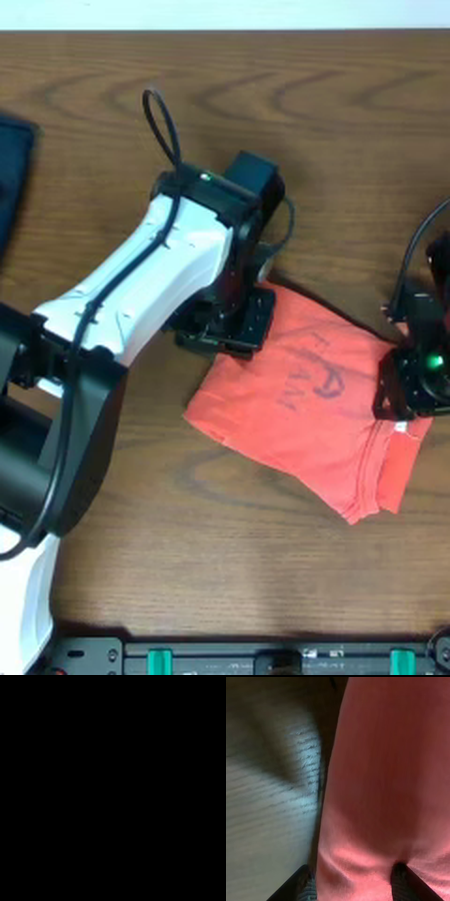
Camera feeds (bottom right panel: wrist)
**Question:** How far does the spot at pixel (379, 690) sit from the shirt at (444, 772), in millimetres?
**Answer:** 45 millimetres

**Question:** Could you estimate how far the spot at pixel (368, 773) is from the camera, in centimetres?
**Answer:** 9.7 centimetres

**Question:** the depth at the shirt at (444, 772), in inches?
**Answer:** 3.8 inches

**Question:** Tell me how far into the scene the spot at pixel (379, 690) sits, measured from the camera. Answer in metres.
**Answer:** 0.082 metres

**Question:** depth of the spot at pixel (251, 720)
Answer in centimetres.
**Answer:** 9.5 centimetres

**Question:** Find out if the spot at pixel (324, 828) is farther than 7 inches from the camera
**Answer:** Nope

